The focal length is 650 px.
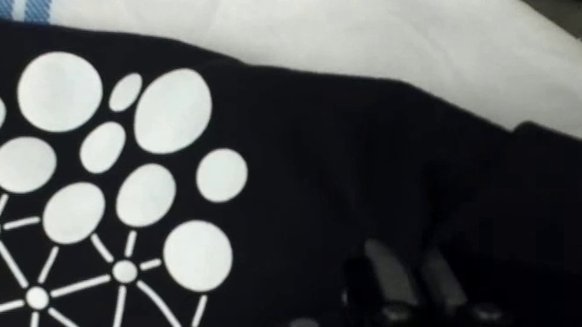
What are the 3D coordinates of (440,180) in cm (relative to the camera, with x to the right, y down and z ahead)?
(4.0, 0.5, 17.4)

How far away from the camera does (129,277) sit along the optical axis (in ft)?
0.642

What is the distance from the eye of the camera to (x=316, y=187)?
18.2 cm

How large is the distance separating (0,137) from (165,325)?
0.084m

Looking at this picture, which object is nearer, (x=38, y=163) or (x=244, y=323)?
(x=244, y=323)

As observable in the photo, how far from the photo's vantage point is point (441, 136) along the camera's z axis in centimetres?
17.7

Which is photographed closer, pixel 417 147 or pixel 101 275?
pixel 417 147

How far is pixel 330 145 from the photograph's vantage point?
18.3 cm

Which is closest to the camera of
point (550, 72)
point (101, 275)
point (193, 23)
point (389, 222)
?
point (389, 222)

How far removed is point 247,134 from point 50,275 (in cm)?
7.7

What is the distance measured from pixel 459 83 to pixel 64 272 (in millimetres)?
146

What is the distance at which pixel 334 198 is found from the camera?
18.0cm

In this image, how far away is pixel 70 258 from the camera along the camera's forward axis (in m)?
0.201

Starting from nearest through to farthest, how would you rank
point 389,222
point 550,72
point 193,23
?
point 389,222, point 550,72, point 193,23

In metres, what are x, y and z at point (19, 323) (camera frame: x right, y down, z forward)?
(-0.086, 0.050, 0.202)

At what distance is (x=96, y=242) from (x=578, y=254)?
13.6 centimetres

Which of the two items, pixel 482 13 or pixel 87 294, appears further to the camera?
pixel 482 13

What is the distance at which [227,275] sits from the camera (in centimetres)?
18.8

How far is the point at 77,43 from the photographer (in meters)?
0.216

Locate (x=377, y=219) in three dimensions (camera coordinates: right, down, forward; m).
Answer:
(0.023, 0.015, 0.176)

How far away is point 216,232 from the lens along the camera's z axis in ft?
0.624

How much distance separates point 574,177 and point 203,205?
0.101m

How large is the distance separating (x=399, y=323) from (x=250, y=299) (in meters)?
0.071
